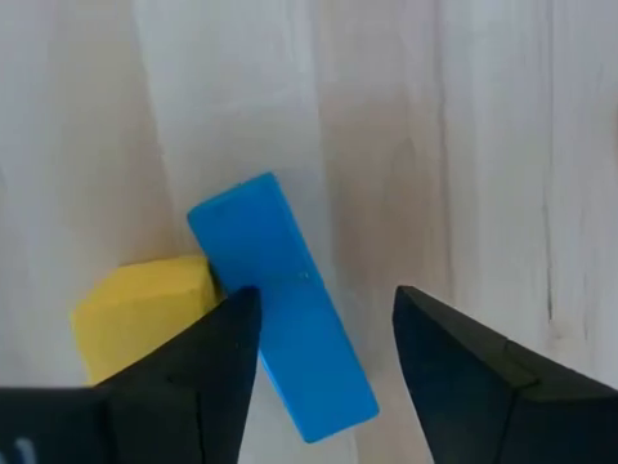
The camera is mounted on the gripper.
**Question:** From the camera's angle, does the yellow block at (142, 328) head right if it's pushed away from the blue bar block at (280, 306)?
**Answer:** no

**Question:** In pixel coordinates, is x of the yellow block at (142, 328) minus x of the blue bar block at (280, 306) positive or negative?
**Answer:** negative

